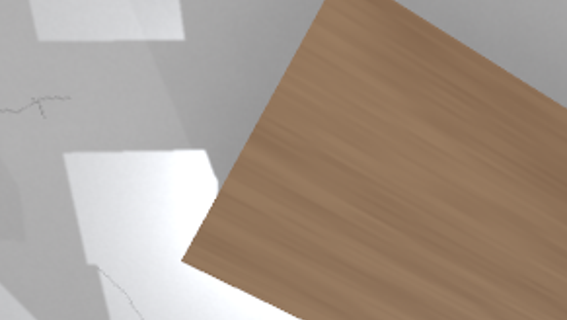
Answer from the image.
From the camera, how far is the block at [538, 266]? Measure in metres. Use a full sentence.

Seen from the camera, the block at [538, 266] lies at a depth of 0.075 m.

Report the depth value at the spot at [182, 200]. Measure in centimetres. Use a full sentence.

The z-distance from the camera to the spot at [182, 200] is 10.1 cm.

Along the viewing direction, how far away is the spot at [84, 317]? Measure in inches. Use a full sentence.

From the lens, the spot at [84, 317] is about 4.3 in away.

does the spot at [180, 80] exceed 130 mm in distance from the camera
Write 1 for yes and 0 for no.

0

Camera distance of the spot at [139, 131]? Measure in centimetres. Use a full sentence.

The spot at [139, 131] is at a depth of 9.9 cm.

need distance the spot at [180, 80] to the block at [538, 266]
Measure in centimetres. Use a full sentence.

The spot at [180, 80] and the block at [538, 266] sit about 5.9 cm from each other.

